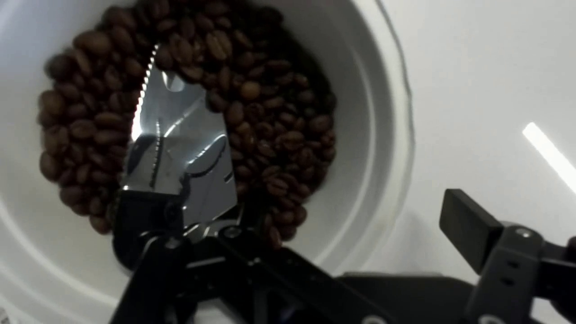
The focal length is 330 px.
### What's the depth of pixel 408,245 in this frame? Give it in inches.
7.3 inches

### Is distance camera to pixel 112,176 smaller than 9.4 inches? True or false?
true

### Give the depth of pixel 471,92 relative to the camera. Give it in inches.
7.1 inches

